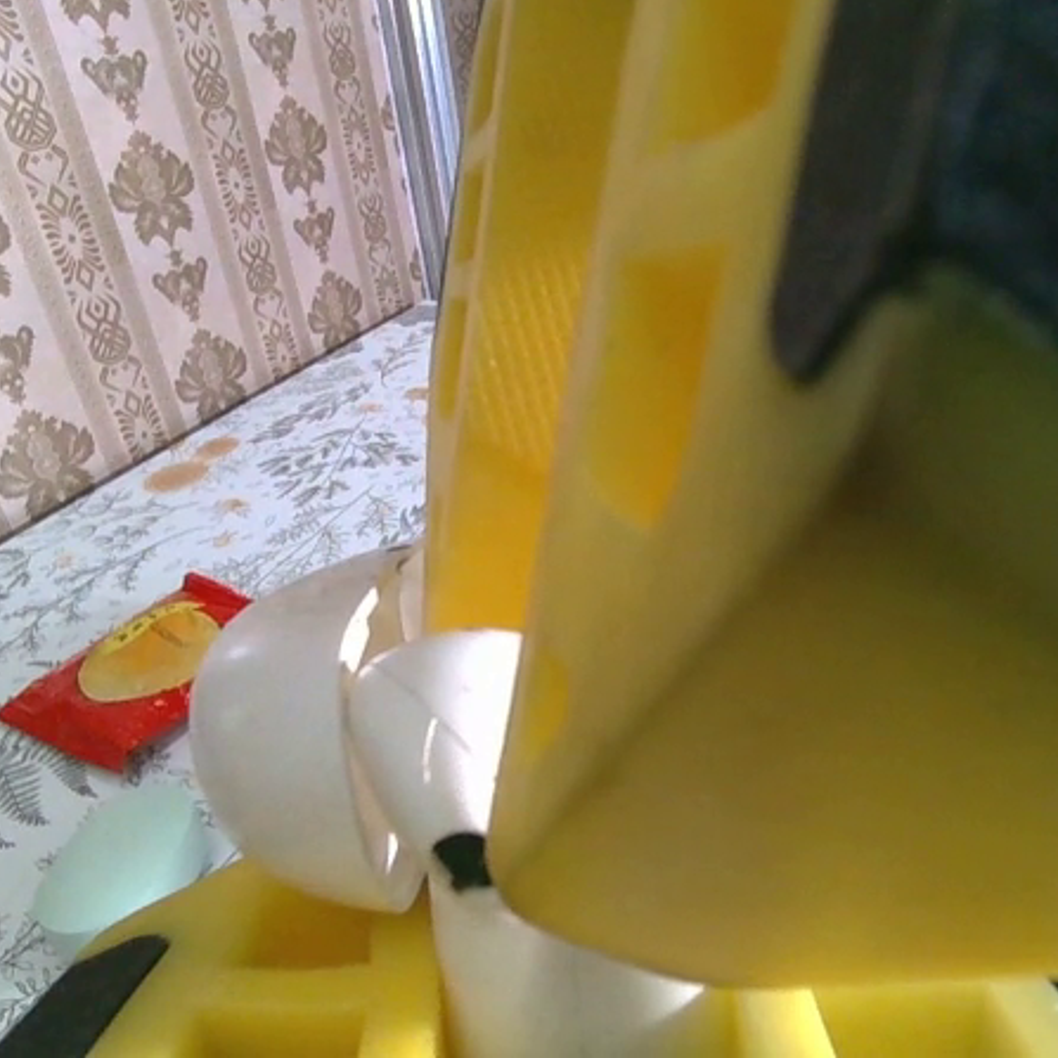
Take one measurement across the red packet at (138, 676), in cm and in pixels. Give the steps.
True size ≈ 9.8 cm
Endpoints: (55, 744), (240, 596)
Apparent size = √((240 - 55)² + (744 - 596)²) = 237 px
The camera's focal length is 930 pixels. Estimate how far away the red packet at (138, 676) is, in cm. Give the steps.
Depth = focal length · true size / apparent size = 930 · 9.8 / 237 = 38.5 cm
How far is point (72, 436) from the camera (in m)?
0.59
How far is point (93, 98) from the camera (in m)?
0.57
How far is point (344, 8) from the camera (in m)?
0.74
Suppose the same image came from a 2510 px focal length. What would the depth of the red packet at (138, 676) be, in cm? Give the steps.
Depth = focal length · true size / apparent size = 2510 · 9.8 / 237 = 103.8 cm
